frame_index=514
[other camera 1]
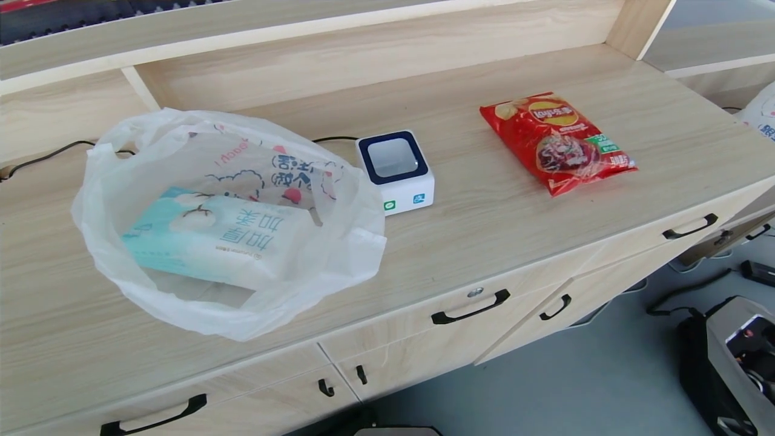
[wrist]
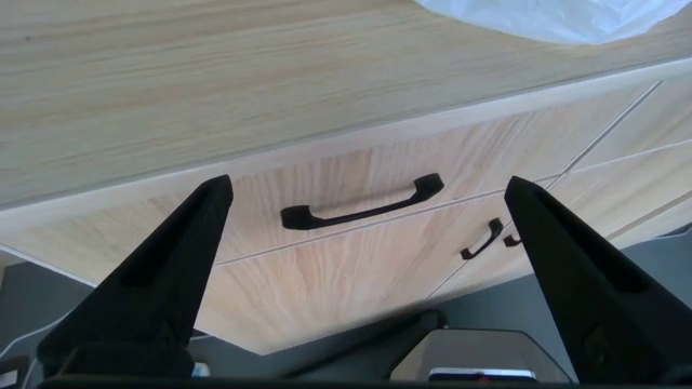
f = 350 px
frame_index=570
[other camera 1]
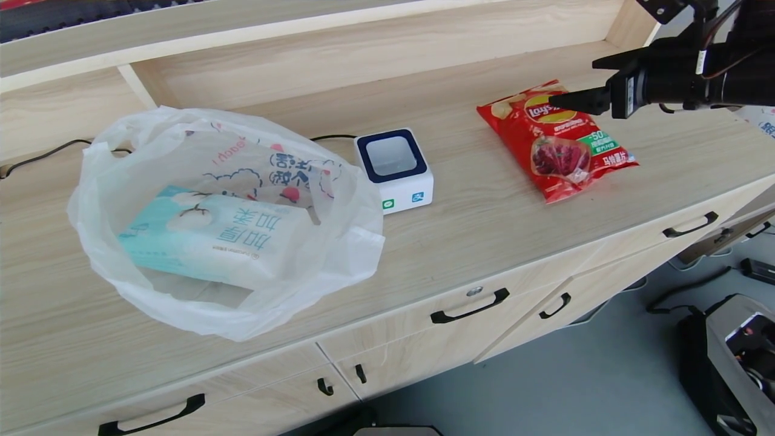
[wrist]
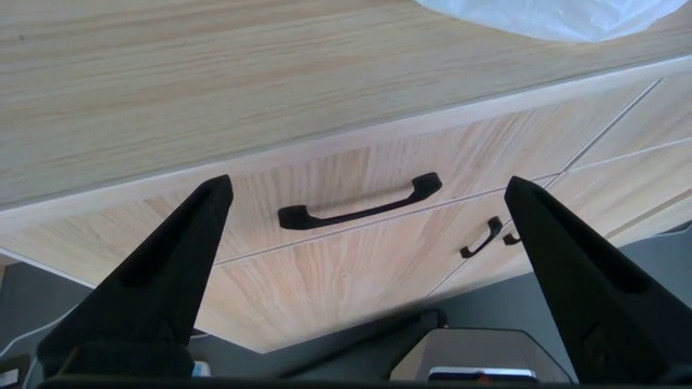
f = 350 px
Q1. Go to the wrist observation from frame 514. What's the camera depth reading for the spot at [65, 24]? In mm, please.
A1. 212 mm

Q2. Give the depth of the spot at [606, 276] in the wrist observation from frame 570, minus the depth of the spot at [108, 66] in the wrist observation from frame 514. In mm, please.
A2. -116 mm

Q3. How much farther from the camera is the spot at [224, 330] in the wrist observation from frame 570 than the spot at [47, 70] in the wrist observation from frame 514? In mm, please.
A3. 307 mm

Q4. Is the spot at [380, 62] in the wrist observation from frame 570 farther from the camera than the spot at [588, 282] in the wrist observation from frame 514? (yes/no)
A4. yes

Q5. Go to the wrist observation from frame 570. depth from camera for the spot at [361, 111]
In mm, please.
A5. 193 mm

